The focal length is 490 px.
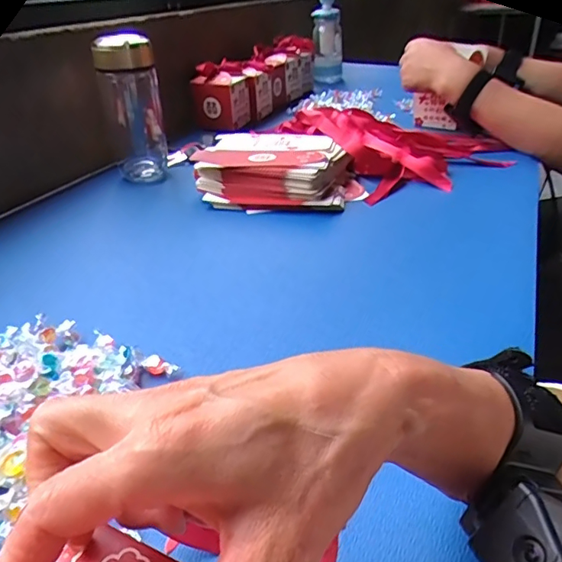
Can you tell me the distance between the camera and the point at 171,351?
392 mm

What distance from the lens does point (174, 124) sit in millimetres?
1136

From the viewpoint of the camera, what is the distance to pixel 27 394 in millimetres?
319

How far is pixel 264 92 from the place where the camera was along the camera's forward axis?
101.9cm

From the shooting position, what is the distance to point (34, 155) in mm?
662

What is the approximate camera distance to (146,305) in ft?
1.47

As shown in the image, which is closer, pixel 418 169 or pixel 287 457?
pixel 287 457

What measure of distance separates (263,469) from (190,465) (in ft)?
0.07

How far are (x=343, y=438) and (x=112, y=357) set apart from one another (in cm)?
24.7

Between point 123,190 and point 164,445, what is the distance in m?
0.62

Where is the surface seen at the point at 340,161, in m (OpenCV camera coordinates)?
(0.088, -0.175, 0.719)

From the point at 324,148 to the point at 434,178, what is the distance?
0.16m

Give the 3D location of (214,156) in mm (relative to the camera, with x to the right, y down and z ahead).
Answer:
(-93, -174, 683)

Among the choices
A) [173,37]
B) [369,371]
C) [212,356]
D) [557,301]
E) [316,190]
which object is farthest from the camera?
[173,37]

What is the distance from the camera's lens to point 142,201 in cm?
67.3

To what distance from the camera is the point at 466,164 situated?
74.6 cm

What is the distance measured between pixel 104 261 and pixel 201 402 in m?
0.41

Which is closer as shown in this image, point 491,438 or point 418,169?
point 491,438

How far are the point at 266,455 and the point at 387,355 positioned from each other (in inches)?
2.39

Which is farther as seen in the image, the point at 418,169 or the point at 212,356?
the point at 418,169

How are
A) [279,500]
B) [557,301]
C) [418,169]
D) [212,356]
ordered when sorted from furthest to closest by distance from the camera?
[557,301] > [418,169] > [212,356] > [279,500]

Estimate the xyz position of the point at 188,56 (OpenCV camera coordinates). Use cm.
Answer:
(-19.4, -46.8, 102.3)

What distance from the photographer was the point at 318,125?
802 millimetres
